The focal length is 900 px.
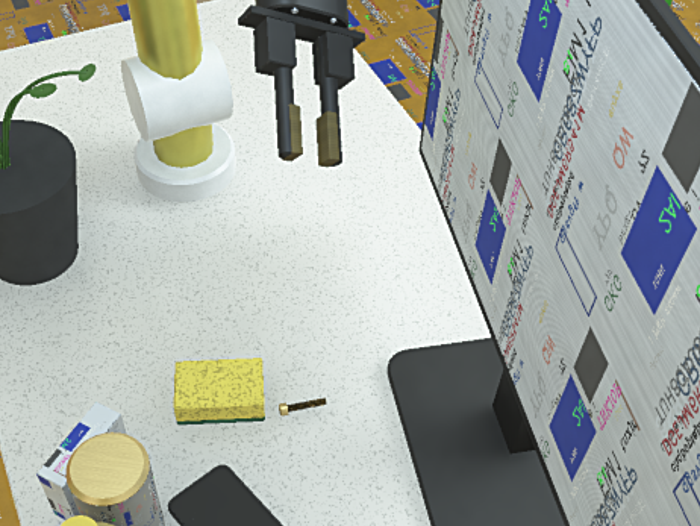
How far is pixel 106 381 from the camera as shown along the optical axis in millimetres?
892

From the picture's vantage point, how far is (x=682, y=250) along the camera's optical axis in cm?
50.1

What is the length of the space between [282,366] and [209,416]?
0.100 m

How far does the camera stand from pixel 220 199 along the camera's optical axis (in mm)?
1076

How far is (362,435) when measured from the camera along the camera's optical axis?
86.5 centimetres

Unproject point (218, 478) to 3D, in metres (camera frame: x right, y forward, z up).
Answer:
(-0.121, 0.816, -0.199)

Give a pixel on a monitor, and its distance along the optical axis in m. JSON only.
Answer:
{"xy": [640, 316], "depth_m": 0.555}

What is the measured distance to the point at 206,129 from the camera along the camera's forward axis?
1.045 m

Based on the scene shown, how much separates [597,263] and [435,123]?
362mm

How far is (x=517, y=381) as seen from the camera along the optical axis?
0.777m

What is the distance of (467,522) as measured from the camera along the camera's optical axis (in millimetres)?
799

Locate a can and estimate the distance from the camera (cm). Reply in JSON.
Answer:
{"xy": [118, 488], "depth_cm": 68.0}

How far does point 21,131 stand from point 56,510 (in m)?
0.406

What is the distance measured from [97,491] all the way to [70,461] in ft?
0.122

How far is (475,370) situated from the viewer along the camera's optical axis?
35.91 inches

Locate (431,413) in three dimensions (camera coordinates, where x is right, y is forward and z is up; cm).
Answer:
(7.8, 87.5, -14.6)
